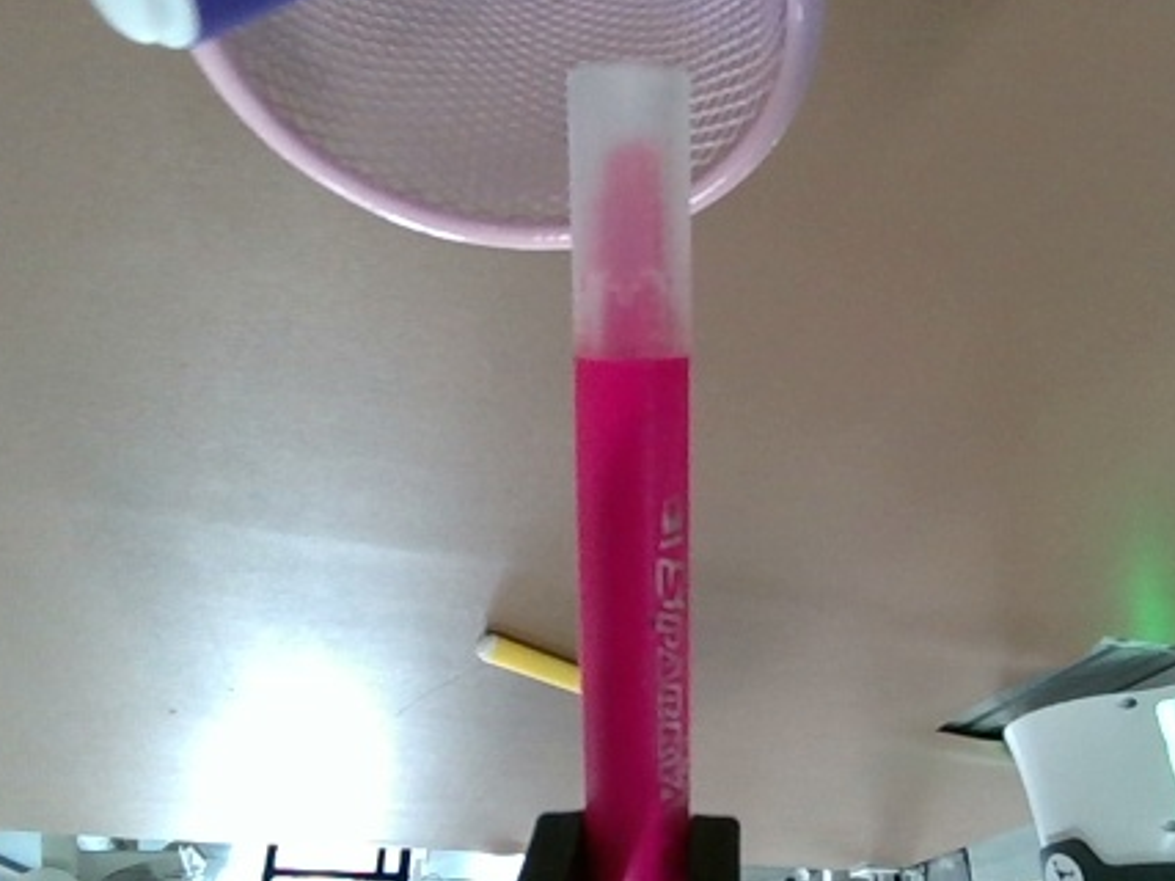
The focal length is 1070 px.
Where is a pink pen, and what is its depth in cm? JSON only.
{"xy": [626, 105], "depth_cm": 12.2}
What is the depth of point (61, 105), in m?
0.281
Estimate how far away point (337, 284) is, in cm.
34.5
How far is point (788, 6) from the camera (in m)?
0.149
